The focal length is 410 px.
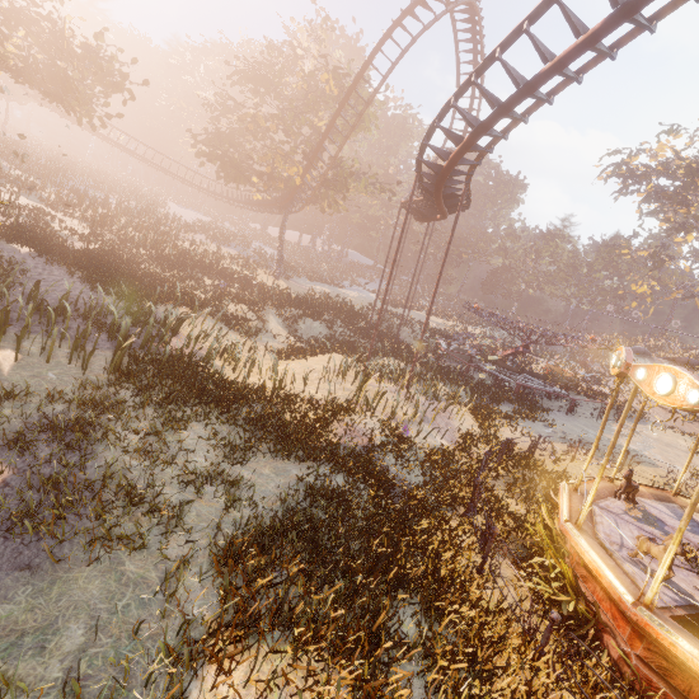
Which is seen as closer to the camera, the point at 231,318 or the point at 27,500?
the point at 27,500

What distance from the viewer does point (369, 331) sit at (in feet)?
99.0

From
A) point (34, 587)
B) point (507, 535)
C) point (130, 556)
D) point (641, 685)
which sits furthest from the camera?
point (507, 535)

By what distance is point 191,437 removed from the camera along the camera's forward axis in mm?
8966

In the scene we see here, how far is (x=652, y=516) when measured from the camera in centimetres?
1006

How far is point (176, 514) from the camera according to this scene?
6.54m

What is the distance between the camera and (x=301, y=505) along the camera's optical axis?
324 inches

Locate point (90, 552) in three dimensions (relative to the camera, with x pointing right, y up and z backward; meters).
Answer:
(-3.15, -2.47, -5.11)

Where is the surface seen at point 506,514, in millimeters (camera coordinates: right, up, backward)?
(4229, -4410, -11035)

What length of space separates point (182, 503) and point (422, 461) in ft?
25.7

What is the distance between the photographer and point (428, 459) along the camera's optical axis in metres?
12.5

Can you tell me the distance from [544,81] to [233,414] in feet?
39.3

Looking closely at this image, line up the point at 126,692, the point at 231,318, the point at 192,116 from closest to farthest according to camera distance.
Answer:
the point at 126,692 < the point at 231,318 < the point at 192,116

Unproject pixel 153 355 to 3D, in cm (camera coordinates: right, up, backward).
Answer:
(-540, -14, -1130)

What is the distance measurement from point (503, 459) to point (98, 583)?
1275cm

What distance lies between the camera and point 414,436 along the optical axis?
45.0 feet

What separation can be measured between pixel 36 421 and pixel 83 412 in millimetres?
1018

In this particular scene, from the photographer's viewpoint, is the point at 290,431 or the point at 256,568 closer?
the point at 256,568

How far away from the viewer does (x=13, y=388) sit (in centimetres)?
777

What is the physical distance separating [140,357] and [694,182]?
46389 millimetres

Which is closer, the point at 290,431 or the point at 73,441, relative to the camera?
the point at 73,441

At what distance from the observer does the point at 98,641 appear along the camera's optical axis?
4.32m

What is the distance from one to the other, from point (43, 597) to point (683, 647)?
8.55 meters
